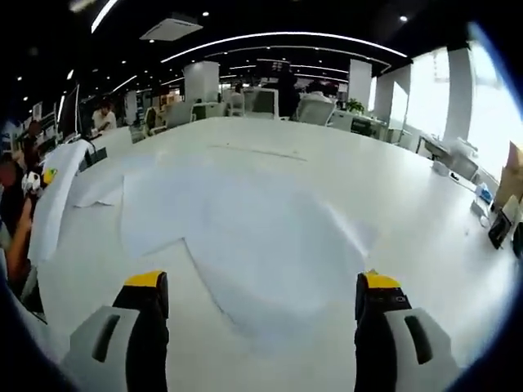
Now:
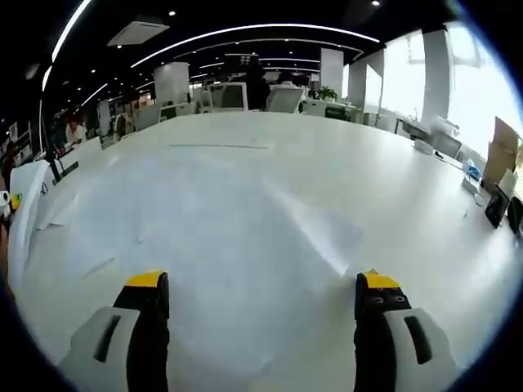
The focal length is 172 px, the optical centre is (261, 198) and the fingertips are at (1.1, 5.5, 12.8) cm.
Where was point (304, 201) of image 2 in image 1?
[337, 208]
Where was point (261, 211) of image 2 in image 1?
[295, 214]
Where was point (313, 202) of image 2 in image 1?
[342, 210]
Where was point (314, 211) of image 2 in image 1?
[342, 218]
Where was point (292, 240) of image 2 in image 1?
[322, 240]
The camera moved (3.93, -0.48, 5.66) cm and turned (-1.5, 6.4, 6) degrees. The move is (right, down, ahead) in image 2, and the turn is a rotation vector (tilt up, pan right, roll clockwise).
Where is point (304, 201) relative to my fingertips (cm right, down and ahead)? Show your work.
In image 1: (337, 208)
Lens distortion: too large to triangulate
Depth ≈ 19.2 cm
Right of the camera = (x - centre x) * depth / focal length = (304 - 261) * 19.2 / 172 = 4.8 cm
Down from the camera = (y - centre y) * depth / focal length = (201 - 198) * 19.2 / 172 = 0.3 cm
From the fingertips = (right, down, depth) - fingertips = (4.8, 0.3, 19.2) - (1.1, 5.5, 12.8) = (3.7, -5.2, 6.4) cm
Between the fingers? no
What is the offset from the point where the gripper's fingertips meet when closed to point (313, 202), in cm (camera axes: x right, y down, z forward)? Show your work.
In image 1: (342, 210)
Lens distortion: too large to triangulate
Depth ≈ 19.0 cm
Right of the camera ≈ 5.9 cm
Down from the camera ≈ 0.4 cm
From the fingertips = (right, down, depth) - fingertips = (5.9, 0.4, 19.0) - (1.1, 5.5, 12.8) = (4.8, -5.1, 6.2) cm
Between the fingers? no
